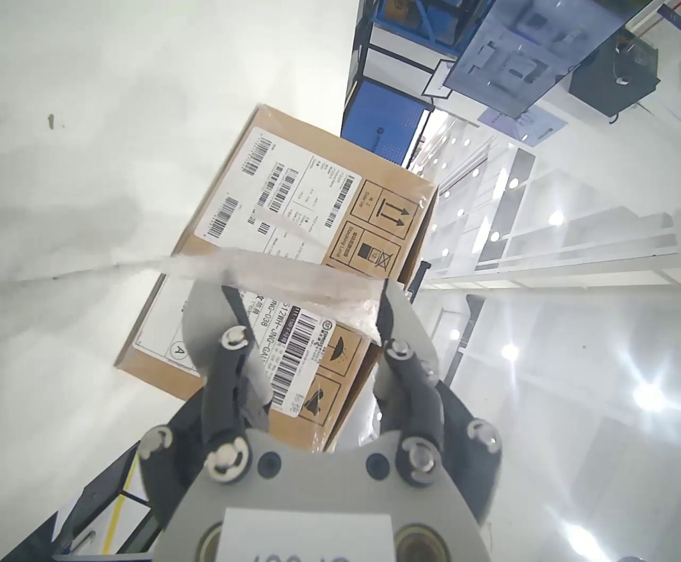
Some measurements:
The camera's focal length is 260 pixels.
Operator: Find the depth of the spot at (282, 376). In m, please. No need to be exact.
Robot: 0.19
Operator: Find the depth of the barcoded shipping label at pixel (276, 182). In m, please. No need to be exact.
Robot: 0.20
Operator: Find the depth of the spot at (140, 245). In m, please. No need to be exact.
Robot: 0.15
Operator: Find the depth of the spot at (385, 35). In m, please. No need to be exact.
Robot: 2.58
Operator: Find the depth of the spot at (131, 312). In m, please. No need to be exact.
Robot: 0.17
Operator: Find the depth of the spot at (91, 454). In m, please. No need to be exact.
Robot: 0.18
